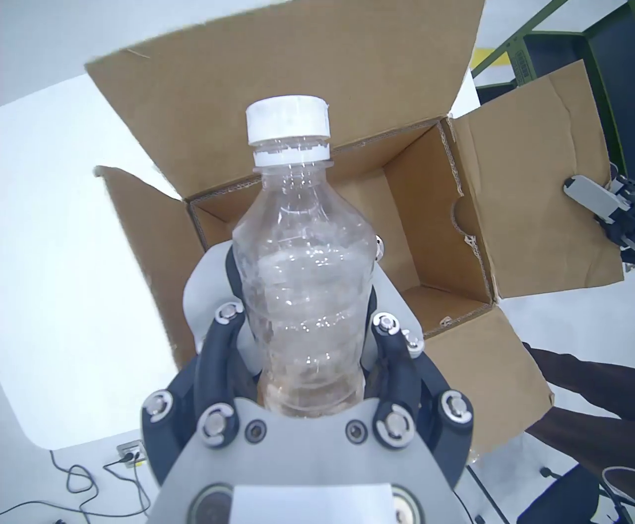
Quick one: the spot at pixel [93, 478] or the spot at pixel [507, 247], which is farther out from the camera?
Options: the spot at pixel [93, 478] | the spot at pixel [507, 247]
the spot at pixel [93, 478]
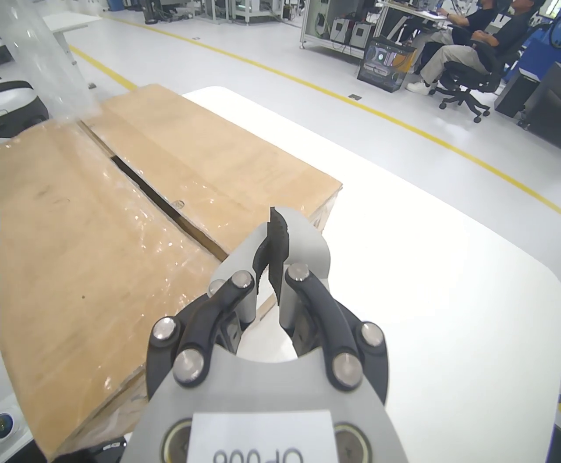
Quick one: the spot at pixel [371, 443] or the spot at pixel [206, 219], which is farther out from the camera?
Options: the spot at pixel [371, 443] | the spot at pixel [206, 219]
the spot at pixel [206, 219]
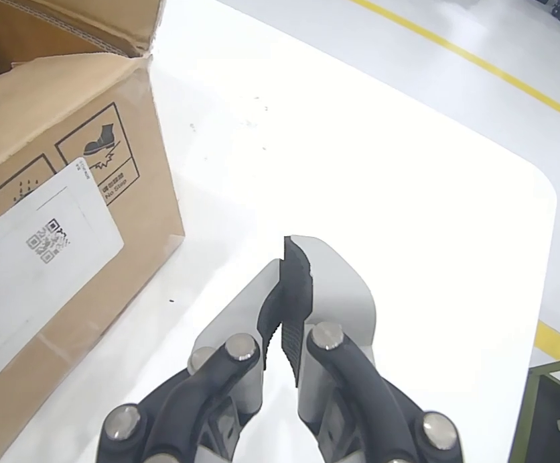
Quick one: the spot at pixel [382, 155] or the spot at pixel [386, 31], which is farther out from the camera?
Options: the spot at pixel [382, 155] | the spot at pixel [386, 31]
the spot at pixel [386, 31]
